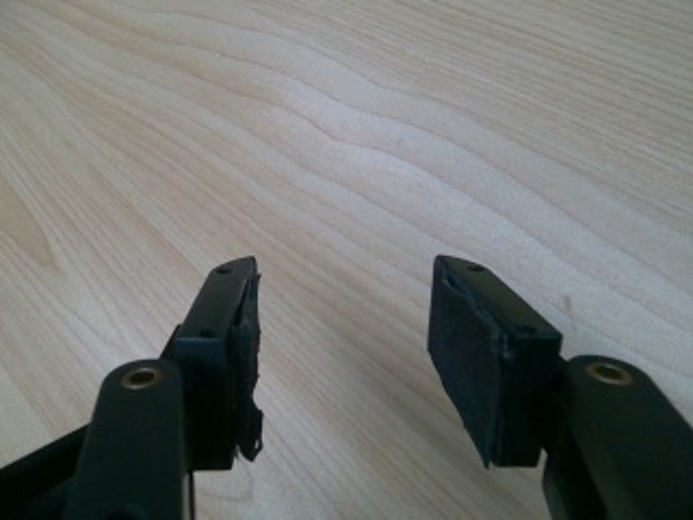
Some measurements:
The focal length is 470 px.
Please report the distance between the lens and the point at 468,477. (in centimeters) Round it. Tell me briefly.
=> Approximately 13 centimeters.
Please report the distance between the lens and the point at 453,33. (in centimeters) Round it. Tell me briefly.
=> Approximately 18 centimeters.
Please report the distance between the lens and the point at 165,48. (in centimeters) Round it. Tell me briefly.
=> Approximately 21 centimeters.
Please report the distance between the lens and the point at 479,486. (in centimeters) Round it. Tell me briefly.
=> Approximately 13 centimeters.
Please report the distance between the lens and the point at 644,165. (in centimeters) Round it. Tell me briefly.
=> Approximately 16 centimeters.
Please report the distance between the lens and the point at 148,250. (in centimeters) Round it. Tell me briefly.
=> Approximately 17 centimeters.
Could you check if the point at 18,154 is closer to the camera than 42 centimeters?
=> yes
